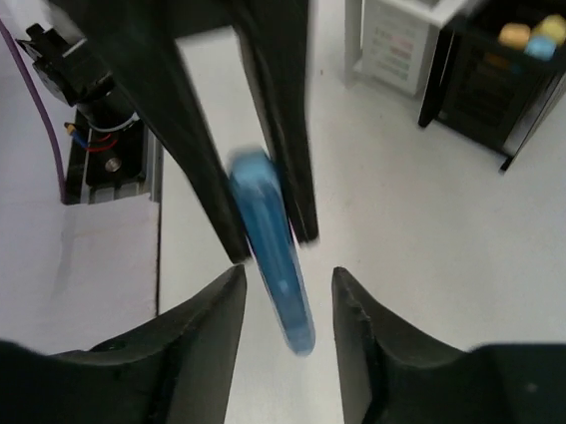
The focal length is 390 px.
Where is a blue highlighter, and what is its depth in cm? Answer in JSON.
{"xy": [255, 182], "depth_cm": 10.0}
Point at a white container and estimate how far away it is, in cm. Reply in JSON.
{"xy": [402, 22], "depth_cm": 37.2}
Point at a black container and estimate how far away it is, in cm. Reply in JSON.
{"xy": [489, 92], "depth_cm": 36.3}
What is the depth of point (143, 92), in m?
0.084
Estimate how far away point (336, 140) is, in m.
0.453
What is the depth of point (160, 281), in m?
0.394
